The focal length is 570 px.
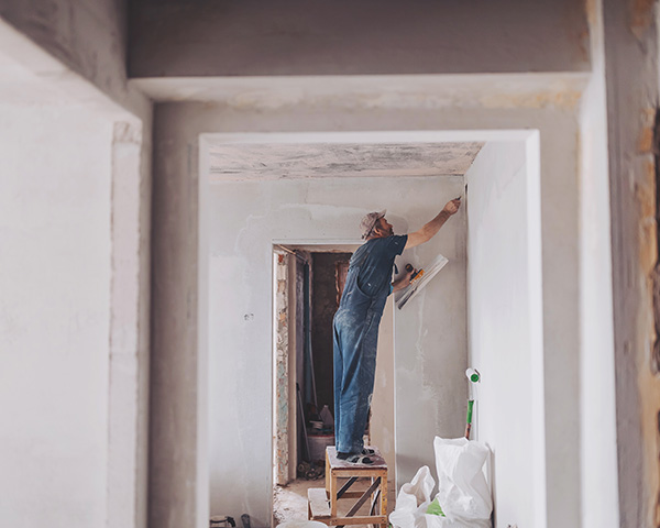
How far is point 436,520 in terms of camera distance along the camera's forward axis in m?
3.02

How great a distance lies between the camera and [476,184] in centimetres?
377

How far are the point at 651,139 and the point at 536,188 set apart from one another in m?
0.37

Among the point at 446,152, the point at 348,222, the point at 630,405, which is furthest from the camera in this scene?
the point at 348,222

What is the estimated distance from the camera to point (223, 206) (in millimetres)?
4426

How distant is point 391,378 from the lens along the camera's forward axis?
558 centimetres

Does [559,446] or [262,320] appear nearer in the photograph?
[559,446]

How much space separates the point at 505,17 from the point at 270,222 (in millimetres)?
2926

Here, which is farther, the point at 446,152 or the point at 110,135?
the point at 446,152

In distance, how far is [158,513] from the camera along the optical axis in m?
1.81

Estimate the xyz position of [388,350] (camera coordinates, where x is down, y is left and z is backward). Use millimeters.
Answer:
(808, -551, -5336)

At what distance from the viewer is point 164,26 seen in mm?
1690

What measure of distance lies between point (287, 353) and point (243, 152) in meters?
2.46

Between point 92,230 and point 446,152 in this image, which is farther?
point 446,152

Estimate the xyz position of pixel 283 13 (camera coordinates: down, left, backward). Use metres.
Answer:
(-0.74, 0.14, -1.68)

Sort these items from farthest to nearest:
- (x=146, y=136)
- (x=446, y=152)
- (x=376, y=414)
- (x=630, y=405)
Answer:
(x=376, y=414) > (x=446, y=152) > (x=146, y=136) > (x=630, y=405)

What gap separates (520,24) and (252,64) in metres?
0.79

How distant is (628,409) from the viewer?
154 cm

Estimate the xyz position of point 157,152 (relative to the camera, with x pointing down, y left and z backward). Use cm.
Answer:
(-37, 57, -188)

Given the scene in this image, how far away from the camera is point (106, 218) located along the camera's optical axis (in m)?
1.93

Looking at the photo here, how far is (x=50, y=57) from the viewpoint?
130 cm

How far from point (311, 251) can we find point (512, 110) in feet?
14.5

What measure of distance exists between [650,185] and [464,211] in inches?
105
